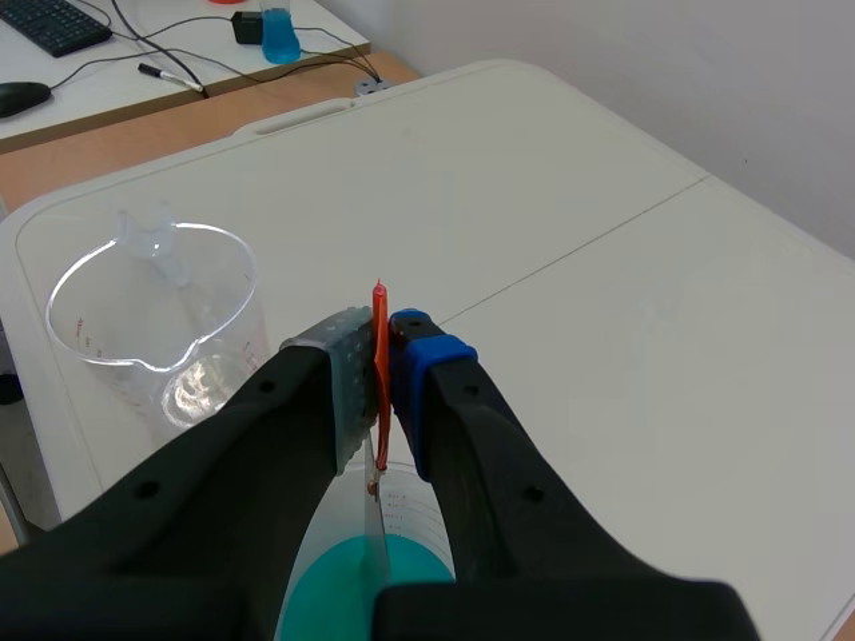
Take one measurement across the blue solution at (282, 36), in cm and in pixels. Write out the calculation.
Real size ≈ 5.9 cm
Edges: (262, 36), (295, 36)
Apparent size = 295 − 262 = 33 px
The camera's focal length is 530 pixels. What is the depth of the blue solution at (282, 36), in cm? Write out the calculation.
Depth = focal length × real size / apparent size = 530 × 5.9 / 33 = 94.8 cm
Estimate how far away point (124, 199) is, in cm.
39.9
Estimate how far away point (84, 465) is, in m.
0.28
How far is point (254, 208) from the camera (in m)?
0.41
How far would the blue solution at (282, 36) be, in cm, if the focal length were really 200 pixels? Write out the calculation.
Depth = focal length × real size / apparent size = 200 × 5.9 / 33 = 35.8 cm
